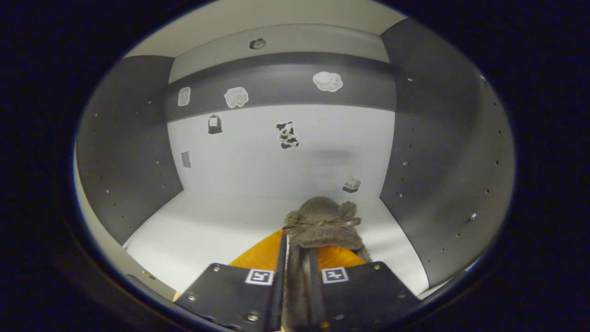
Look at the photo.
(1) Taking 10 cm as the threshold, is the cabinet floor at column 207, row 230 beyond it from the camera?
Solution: yes
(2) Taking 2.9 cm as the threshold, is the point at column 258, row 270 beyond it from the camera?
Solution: yes
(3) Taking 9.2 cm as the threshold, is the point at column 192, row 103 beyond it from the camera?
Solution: yes
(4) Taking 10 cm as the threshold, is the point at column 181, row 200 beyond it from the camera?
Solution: yes
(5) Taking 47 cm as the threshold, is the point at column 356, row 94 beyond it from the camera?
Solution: no
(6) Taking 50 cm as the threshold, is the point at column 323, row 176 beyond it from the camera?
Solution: no
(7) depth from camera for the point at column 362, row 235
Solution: approximately 19.1 cm
